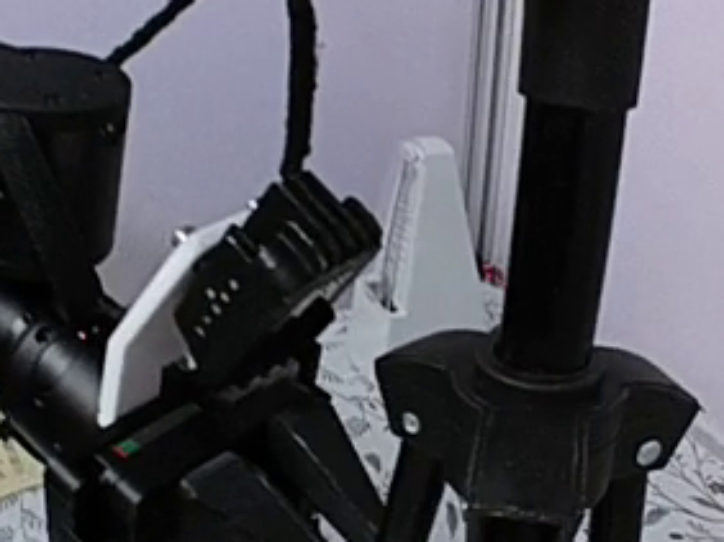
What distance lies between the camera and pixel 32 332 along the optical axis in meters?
0.266

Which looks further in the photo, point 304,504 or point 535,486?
point 304,504

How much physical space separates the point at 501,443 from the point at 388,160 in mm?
757

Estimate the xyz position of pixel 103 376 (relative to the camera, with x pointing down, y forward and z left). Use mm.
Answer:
(28, 229, 70)

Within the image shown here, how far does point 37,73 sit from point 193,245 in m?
0.102

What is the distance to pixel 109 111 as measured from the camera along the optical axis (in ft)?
0.820

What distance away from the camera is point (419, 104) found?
0.887 meters

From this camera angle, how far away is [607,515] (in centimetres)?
18.3

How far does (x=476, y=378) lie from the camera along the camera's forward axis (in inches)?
6.54

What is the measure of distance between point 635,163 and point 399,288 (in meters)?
0.234

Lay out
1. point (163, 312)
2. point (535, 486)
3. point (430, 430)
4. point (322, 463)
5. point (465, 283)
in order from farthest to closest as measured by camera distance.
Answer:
point (465, 283) > point (322, 463) > point (163, 312) > point (430, 430) > point (535, 486)

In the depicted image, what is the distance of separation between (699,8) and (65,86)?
0.545 metres

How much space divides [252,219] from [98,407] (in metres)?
0.091

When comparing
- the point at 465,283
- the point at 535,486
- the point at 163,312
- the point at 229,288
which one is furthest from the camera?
the point at 465,283

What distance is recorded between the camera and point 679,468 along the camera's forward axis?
639mm

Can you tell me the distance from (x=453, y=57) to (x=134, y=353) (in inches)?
28.22

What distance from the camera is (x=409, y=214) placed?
2.278 ft

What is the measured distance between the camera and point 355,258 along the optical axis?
0.653 ft

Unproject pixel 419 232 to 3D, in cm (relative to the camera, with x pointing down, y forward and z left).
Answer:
(-3.0, 69.3, -4.6)

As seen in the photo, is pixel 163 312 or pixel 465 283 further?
pixel 465 283

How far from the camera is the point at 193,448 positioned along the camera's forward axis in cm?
23.0

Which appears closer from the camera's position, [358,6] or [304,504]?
[304,504]

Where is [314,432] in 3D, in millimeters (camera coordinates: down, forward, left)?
(46, 245, 13)
